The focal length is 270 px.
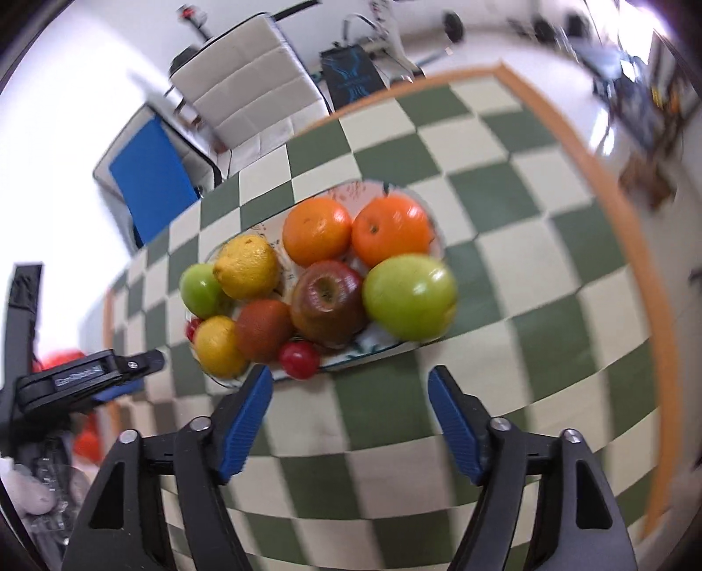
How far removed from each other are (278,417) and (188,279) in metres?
0.166

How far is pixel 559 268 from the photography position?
0.186 m

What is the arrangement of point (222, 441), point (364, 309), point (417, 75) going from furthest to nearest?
point (417, 75)
point (364, 309)
point (222, 441)

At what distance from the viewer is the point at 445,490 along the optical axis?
0.178 metres

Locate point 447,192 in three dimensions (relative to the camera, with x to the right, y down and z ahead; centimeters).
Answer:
(9.6, -10.3, 23.7)

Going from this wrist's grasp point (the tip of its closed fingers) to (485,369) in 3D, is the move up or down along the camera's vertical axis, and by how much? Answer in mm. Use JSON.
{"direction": "down", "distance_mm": 21}

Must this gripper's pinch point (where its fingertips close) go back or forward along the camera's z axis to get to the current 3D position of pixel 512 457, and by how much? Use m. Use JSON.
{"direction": "back", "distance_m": 0.071}

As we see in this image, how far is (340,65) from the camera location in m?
1.149

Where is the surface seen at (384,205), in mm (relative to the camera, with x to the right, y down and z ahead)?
(26, -68, 190)

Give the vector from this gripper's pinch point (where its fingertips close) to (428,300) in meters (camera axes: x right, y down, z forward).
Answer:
(0.044, -0.035, 0.020)

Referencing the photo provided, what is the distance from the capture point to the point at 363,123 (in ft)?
0.952

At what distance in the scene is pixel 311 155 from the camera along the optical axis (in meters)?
0.303

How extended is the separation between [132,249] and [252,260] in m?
1.040

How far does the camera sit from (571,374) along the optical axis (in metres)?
0.164

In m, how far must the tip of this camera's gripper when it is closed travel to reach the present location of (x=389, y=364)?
0.100

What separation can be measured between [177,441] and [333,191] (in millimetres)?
237

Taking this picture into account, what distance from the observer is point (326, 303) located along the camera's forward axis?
18.0 centimetres

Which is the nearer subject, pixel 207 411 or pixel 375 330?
pixel 375 330

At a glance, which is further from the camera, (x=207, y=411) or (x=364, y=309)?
(x=207, y=411)

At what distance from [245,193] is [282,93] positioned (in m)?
0.682

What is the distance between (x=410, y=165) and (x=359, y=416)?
0.823 ft

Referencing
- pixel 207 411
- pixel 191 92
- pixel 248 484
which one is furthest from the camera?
pixel 191 92

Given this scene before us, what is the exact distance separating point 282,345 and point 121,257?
1044mm

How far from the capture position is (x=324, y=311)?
180 mm

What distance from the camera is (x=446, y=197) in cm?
23.6

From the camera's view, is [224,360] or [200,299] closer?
[224,360]

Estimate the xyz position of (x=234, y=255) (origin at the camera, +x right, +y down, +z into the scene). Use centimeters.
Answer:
(-9.8, -3.7, 21.6)
